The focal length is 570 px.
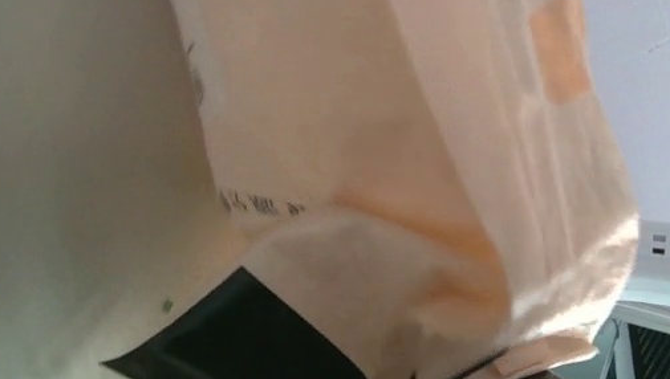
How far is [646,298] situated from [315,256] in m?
0.379

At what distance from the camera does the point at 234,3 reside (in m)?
0.103

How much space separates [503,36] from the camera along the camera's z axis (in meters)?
0.093

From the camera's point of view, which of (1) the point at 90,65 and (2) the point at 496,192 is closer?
(2) the point at 496,192

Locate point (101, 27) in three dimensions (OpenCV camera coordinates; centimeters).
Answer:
(-4.3, -3.0, 11.2)

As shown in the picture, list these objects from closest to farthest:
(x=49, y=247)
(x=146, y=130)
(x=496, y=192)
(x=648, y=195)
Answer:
(x=496, y=192)
(x=49, y=247)
(x=146, y=130)
(x=648, y=195)

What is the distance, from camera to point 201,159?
0.532ft

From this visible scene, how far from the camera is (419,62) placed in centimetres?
8.9

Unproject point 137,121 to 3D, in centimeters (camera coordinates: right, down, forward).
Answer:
(-4.2, -1.5, 12.9)

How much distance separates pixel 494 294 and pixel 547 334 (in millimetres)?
15

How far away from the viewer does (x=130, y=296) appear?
14.3 centimetres

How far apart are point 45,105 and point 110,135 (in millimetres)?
20

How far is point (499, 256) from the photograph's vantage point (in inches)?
3.35

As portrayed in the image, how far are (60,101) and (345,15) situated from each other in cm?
5.3

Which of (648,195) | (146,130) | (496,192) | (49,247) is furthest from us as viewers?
(648,195)

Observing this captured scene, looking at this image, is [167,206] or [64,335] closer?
[64,335]

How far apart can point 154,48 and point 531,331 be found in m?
0.097

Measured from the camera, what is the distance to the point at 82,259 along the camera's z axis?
12.2 centimetres

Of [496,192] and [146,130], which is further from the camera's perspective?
[146,130]

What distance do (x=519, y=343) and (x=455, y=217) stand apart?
23mm

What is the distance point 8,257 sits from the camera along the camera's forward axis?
4.05 inches

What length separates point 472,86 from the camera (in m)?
0.088

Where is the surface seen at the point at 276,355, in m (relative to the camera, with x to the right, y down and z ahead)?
(-0.009, 0.025, 0.086)
